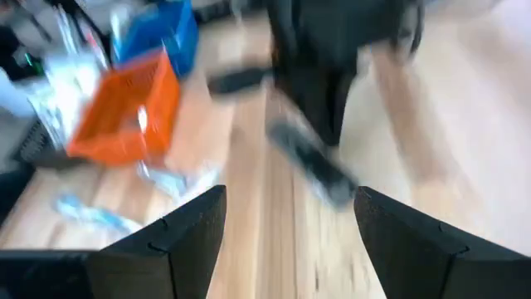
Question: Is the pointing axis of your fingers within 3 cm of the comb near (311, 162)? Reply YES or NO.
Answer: NO

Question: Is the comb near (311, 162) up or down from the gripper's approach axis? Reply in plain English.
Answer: You'd move down.

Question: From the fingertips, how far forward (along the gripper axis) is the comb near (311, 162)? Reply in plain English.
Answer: About 15.3 cm along the axis.

